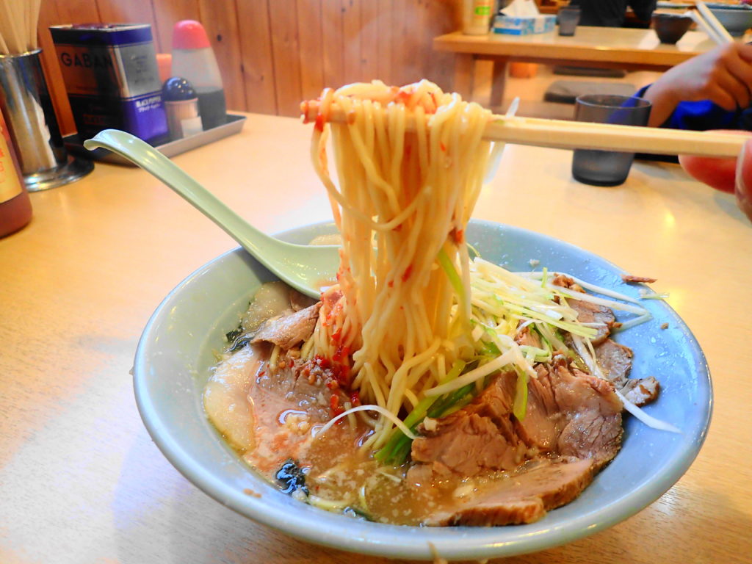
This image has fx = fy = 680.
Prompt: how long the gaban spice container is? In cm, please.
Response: It's about 10.8 cm long.

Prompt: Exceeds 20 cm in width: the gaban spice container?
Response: No.

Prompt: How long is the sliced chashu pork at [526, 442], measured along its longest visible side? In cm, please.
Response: close to 9.0 cm

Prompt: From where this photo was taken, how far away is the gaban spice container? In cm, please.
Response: Approximately 51.2 cm.

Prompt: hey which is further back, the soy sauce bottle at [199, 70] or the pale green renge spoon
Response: The soy sauce bottle is further away.

